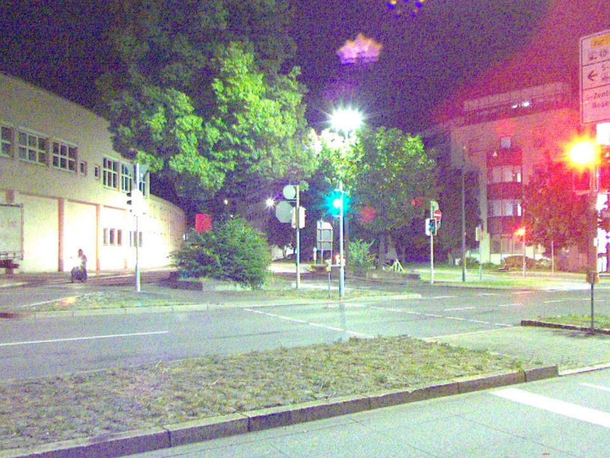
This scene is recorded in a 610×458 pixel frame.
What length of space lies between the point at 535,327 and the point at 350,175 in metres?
30.5

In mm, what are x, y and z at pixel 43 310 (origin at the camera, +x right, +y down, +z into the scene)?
(-5626, 1668, 12882)

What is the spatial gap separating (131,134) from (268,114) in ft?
19.1

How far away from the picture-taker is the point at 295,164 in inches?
1075

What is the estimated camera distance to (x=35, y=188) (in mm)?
38904

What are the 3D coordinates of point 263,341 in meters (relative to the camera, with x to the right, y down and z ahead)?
(-0.67, 1.70, 9.74)

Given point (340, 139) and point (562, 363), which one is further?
point (340, 139)

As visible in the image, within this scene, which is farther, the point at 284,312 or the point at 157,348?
the point at 284,312

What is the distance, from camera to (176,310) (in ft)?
46.8

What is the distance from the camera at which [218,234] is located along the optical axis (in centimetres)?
2421

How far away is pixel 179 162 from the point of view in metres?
21.7

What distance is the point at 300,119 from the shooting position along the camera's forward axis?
2761 cm

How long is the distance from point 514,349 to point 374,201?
31489 millimetres

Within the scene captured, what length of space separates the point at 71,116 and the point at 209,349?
39213 millimetres

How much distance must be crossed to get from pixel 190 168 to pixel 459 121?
193 ft

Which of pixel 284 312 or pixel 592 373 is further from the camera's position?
pixel 284 312

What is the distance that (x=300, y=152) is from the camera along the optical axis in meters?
26.9

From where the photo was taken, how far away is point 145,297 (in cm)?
1765

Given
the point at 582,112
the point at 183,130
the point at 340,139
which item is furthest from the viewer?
the point at 340,139

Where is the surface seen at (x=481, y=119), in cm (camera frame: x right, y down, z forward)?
(1984, -1195, 7374)

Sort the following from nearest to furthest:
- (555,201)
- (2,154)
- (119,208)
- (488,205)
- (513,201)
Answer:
(2,154), (119,208), (555,201), (488,205), (513,201)

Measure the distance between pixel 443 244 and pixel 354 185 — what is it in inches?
1655

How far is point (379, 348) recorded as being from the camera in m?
8.39
